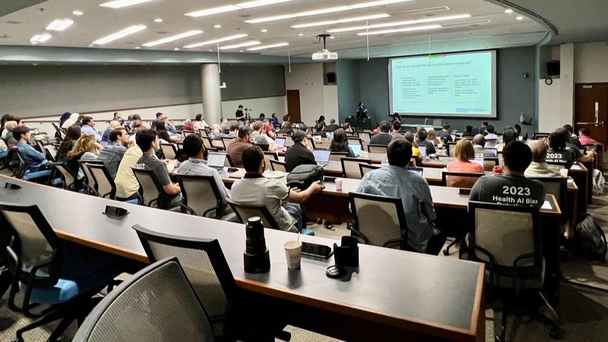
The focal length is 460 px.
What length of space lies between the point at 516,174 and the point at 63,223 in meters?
2.90

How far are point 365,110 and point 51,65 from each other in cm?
1055

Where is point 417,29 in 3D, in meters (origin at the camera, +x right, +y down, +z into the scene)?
(2.53, -3.15, 10.13)

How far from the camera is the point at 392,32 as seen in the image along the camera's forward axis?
34.3ft

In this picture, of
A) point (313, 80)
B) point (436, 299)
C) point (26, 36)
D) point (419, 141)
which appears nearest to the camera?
point (436, 299)

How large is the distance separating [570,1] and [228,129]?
7.29 metres

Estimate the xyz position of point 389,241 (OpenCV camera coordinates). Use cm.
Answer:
(55, 45, 293)

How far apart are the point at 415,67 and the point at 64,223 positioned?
49.8 feet

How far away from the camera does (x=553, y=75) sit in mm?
12391

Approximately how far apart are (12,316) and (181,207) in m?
1.48

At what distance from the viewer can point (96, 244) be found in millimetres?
2432

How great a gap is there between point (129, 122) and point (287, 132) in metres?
4.47

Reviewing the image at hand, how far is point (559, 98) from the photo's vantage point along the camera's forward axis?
12289 millimetres

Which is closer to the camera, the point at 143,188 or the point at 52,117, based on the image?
the point at 143,188

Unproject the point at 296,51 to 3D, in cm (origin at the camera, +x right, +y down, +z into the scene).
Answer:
(-25, -387, 1479)

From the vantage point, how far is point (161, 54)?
13.2 metres

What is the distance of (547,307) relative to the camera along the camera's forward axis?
10.2 feet

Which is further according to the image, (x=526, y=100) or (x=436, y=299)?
(x=526, y=100)

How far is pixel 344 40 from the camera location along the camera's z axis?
1195 centimetres

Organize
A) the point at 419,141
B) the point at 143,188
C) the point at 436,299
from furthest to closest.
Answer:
1. the point at 419,141
2. the point at 143,188
3. the point at 436,299

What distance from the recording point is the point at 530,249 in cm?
268

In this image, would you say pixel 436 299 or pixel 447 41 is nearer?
pixel 436 299

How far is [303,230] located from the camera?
11.3 feet
